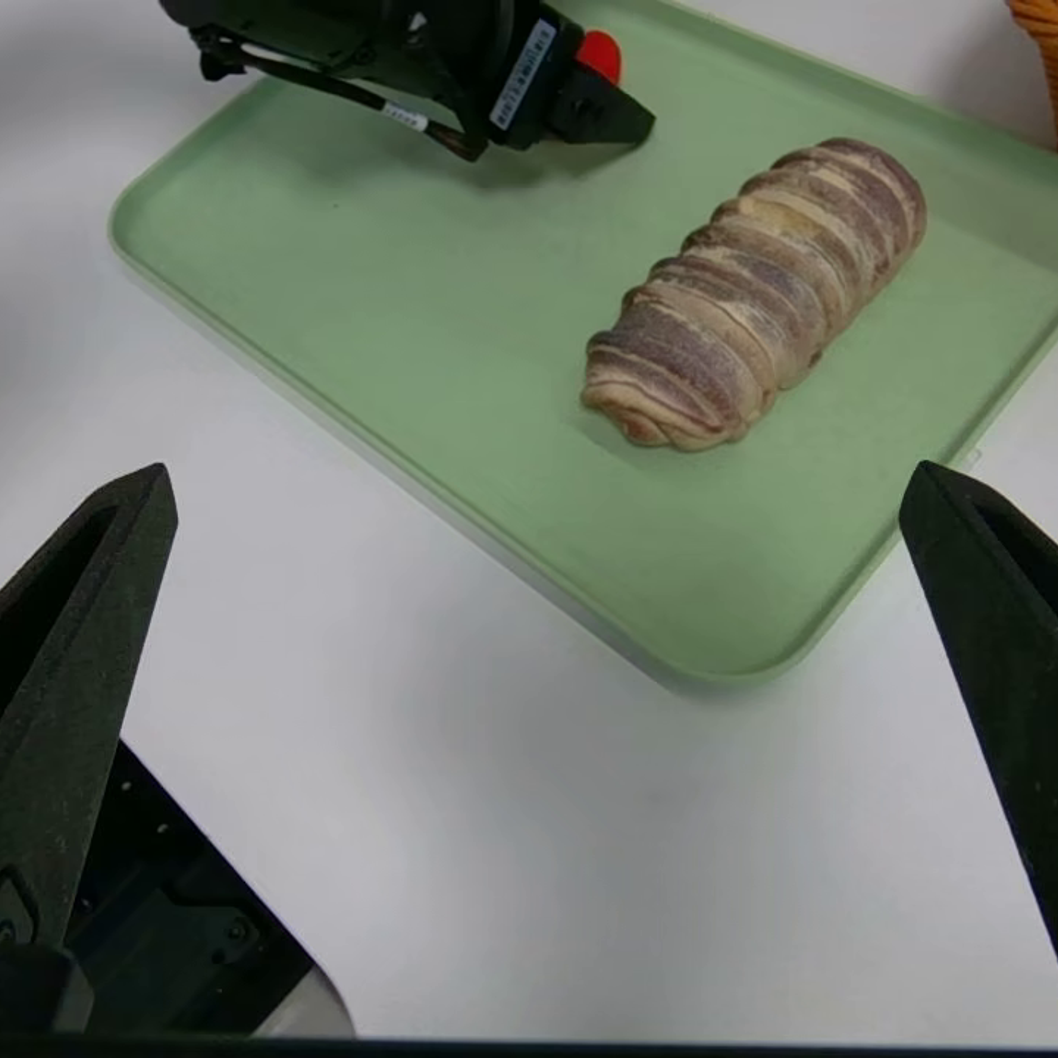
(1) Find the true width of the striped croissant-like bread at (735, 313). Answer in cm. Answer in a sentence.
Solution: In reality, the striped croissant-like bread at (735, 313) is 6.5 cm wide.
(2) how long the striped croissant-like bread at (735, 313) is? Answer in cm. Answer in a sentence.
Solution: From one end to the other, the striped croissant-like bread at (735, 313) is roughly 14.7 cm.
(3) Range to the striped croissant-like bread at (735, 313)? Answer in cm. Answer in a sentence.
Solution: The depth of the striped croissant-like bread at (735, 313) is 33.4 cm.
